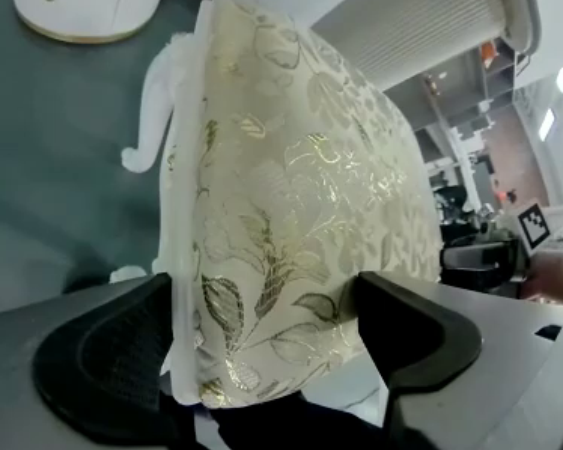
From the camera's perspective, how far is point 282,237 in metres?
0.081

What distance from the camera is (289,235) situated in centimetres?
8.3

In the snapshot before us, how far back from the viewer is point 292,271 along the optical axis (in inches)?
3.25

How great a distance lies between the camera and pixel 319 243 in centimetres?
9.2

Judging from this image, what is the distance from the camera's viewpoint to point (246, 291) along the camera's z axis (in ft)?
0.234

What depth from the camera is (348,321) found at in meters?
0.102

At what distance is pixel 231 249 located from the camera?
69 millimetres

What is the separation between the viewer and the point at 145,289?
65mm

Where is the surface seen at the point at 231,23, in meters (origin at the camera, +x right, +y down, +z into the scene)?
(-0.022, -0.090, 0.074)

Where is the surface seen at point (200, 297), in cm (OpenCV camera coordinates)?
(-2.3, 2.2, 6.5)
